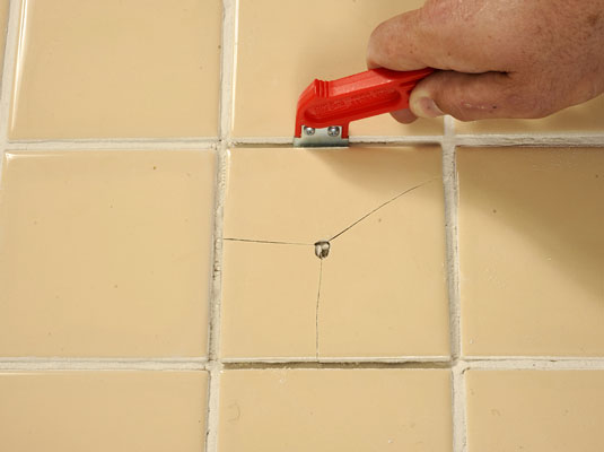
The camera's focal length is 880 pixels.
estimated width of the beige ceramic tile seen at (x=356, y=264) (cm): 11
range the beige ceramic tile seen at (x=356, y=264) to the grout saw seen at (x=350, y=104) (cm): 8
